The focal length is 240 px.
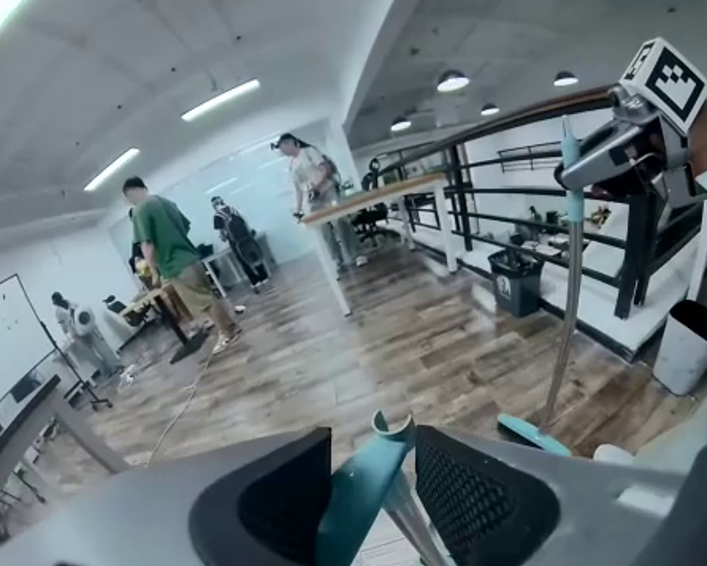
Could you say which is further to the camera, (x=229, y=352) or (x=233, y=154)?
(x=233, y=154)

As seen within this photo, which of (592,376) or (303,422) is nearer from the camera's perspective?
(592,376)

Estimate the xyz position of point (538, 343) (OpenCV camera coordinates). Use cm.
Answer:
(83.9, 26.1, 88.9)

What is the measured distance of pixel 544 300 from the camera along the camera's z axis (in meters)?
1.029

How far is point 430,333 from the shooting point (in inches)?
48.81

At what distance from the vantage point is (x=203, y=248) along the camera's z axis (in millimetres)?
4328

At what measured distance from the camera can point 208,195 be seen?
13.897 feet

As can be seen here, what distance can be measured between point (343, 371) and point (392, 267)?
140.4cm

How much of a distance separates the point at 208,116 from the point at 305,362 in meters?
4.976

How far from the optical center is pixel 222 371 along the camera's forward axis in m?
1.647

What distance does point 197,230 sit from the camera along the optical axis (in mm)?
4355

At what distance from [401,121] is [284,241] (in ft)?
13.933

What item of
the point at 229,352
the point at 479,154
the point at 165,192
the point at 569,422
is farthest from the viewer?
the point at 479,154

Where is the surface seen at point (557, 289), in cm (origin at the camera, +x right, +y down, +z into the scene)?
(110.3, 1.1, 105.0)

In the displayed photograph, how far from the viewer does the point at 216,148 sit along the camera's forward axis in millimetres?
4017

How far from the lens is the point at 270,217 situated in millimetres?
4530

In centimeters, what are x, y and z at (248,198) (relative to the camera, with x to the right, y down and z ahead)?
(-201.3, -162.1, 437.5)

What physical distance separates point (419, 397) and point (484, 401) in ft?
0.862

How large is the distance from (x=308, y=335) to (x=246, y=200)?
3.736 metres

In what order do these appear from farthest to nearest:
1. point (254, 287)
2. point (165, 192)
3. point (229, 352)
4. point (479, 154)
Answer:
point (479, 154)
point (165, 192)
point (254, 287)
point (229, 352)

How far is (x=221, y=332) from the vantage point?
2.091 meters

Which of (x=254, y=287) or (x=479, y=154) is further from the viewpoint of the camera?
(x=479, y=154)

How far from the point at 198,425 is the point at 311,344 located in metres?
0.871
